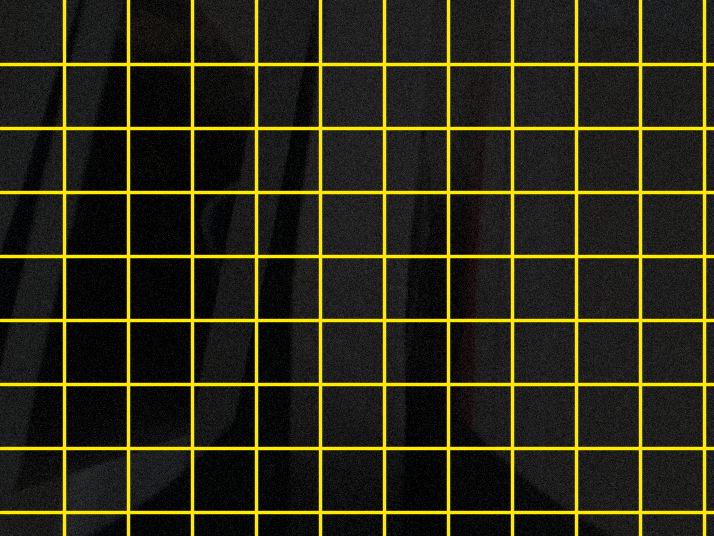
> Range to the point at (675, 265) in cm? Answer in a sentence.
The estimated depth of the point at (675, 265) from the camera is 32.8 cm.
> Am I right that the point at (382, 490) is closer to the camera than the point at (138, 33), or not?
Yes.
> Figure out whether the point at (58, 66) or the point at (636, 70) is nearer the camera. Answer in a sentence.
Depth-wise, of the point at (636, 70) and the point at (58, 66), the nearer is the point at (58, 66).
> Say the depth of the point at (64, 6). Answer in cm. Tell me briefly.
The point at (64, 6) is at a depth of 15.4 cm.
